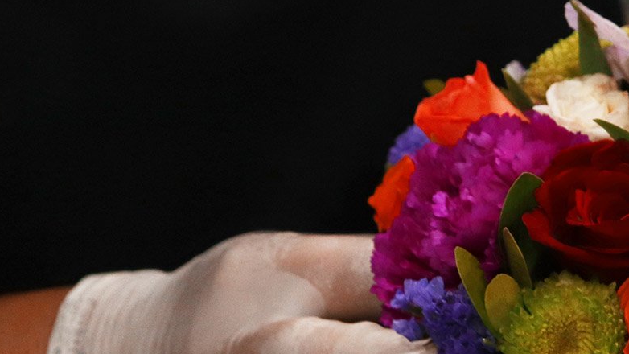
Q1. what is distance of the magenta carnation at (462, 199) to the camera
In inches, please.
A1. Around 22.9 in.

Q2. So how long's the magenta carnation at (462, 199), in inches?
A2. Around 2.6 in.

